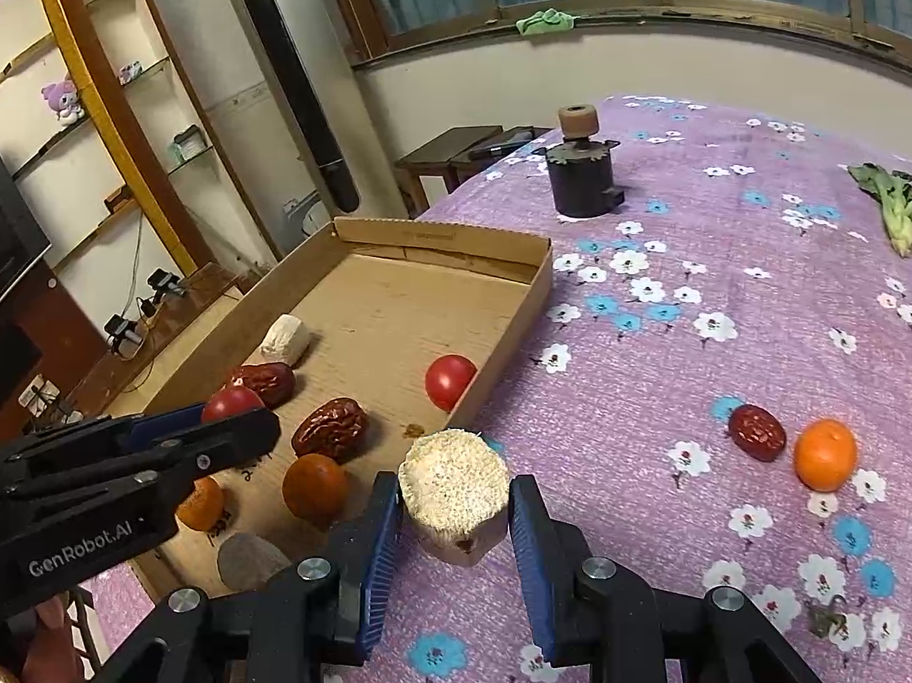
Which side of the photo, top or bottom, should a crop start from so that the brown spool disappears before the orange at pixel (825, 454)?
Top.
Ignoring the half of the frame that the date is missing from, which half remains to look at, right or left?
Right.
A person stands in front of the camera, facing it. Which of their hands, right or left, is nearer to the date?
Left.
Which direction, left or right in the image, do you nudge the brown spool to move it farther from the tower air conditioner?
Right.
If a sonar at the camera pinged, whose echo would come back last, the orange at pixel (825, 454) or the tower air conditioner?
The tower air conditioner.
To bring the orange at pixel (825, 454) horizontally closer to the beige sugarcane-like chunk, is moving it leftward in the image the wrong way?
No.
